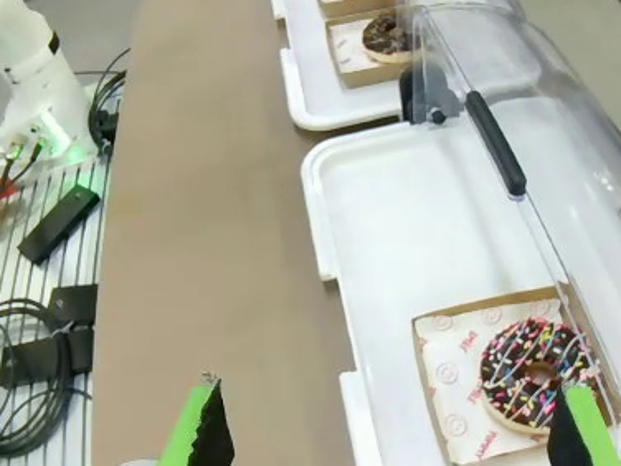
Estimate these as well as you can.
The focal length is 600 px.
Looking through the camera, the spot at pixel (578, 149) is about 377 mm away.
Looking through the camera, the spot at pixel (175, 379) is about 532 mm away.
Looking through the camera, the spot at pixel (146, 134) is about 776 mm away.
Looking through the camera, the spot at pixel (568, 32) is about 2105 mm away.
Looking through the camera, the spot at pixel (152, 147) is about 754 mm away.
